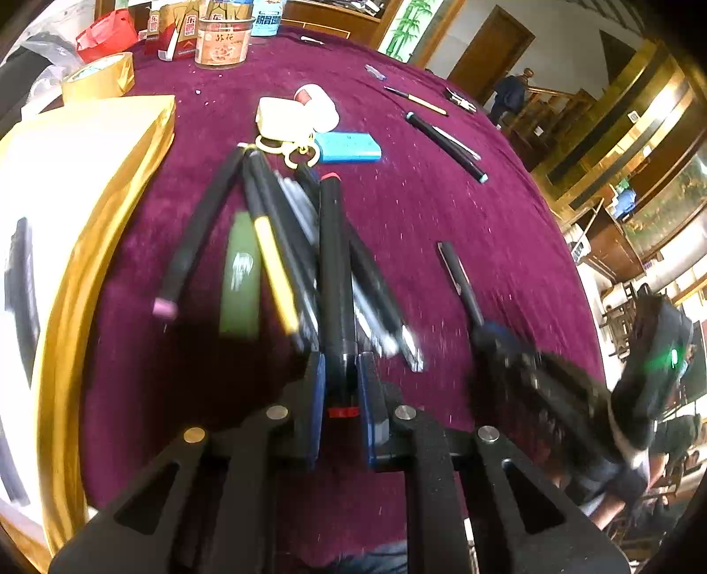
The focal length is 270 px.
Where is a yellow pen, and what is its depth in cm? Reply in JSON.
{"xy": [274, 273], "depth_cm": 14.3}
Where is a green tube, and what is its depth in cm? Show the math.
Position in the image: (241, 273)
Edges: (223, 274), (261, 275)
Apparent size = √((261 − 223)² + (275 − 274)²) = 38 px
Physical size ≈ 2.1 cm
Distance from the camera = focal length × physical size ÷ apparent size = 270 × 2.1 ÷ 38 = 14.9 cm
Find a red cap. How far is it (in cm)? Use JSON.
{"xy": [343, 413], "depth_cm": 11.3}
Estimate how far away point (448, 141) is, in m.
0.32
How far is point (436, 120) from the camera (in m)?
0.38
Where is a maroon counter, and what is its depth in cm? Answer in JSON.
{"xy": [442, 212], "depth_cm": 24.7}
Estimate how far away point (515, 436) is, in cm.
16.1
